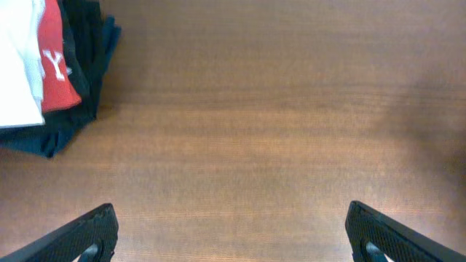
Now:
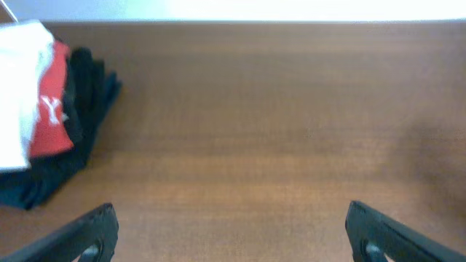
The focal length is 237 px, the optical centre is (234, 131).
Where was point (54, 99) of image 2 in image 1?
[55, 52]
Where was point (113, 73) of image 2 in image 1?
[111, 18]
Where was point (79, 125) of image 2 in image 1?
[83, 79]
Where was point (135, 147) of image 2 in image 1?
[141, 99]
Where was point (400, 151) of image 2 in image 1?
[398, 108]
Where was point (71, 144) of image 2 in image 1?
[79, 98]
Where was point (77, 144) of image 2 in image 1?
[84, 98]
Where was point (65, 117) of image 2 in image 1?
[69, 71]
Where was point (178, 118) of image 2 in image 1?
[181, 70]
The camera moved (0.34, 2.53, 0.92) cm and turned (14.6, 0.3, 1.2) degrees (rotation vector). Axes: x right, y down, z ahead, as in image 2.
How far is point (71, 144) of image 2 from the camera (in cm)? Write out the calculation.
Match in image 1: (79, 98)
Lens distortion: small
Corrected for the turn = (79, 98) rotated by (-14.6, -0.3, -1.2) degrees = (77, 162)
Disparity in y = 162 - 144 = 18 px
Pixels from centre = 162 - 131 = 31 px
Depth = (focal length * move down - pixels from centre * move ahead) / disparity = (237 * 2.53 - 31 * 0.92) / 18 = (599.61 - 28.52) / 18 = 571.09 / 18 = 31.7 cm
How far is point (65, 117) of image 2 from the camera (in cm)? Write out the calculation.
Match in image 1: (69, 71)
Lens distortion: small
Corrected for the turn = (69, 71) rotated by (-14.6, -0.3, -1.2) degrees = (71, 136)
Disparity in y = 136 - 117 = 19 px
Pixels from centre = 136 - 131 = 5 px
Depth = (focal length * move down - pixels from centre * move ahead) / disparity = (237 * 2.53 - 5 * 0.92) / 19 = (599.61 - 4.6) / 19 = 595.01 / 19 = 31.3 cm
